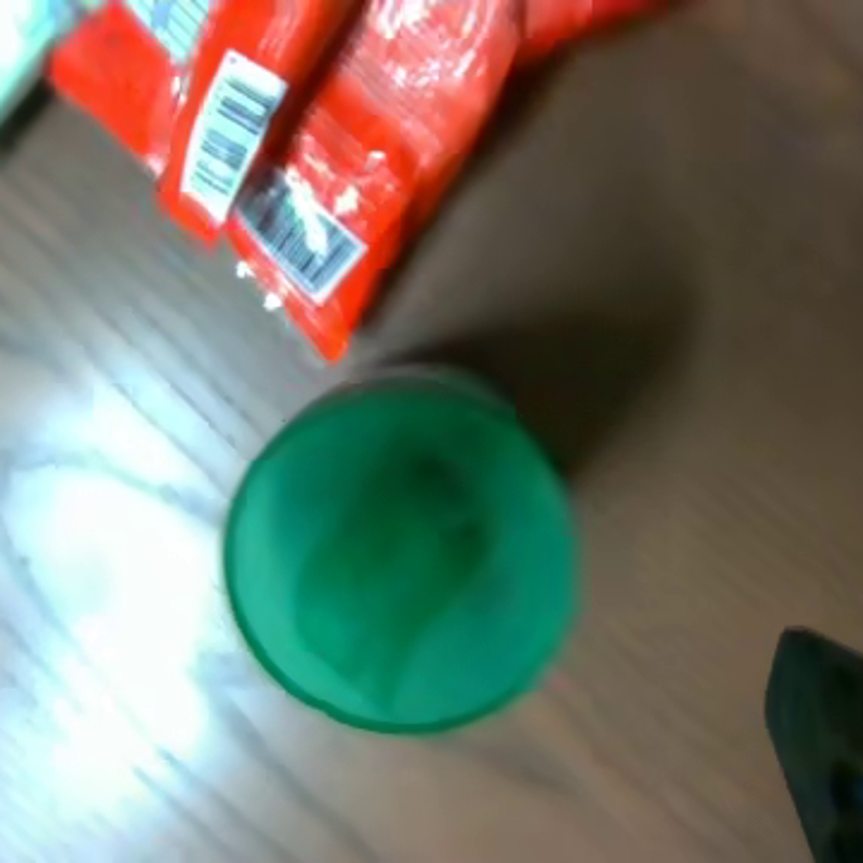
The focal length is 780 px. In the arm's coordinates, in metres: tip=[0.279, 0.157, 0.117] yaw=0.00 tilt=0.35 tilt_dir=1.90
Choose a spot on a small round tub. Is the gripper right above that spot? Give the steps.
Small round tub: at (403, 557)
Going straight down, the gripper lands at: (384, 598)
Offset right in the picture ~ 0.004 m
Offset up in the picture ~ 0.007 m
Picture right, in the arm's axes = (cos(yaw), sin(yaw)) = (cos(0.00), sin(0.00)) = (1.000, 0.000)
Picture up, in the arm's axes = (-sin(yaw), cos(yaw)) = (0.000, 1.000)
Move = offset right * picture right + offset up * picture up = 0.004 * (1.000, 0.000) + 0.007 * (0.000, 1.000) = (0.004, 0.007) m
New position = tip + move = (0.279, 0.157) + (0.004, 0.007) = (0.283, 0.164) m
Distance to move = sqrt(0.004**2 + 0.007**2) = 0.008 m
Lined up (within 0.02 m)? 0.008 < 0.02, so yes
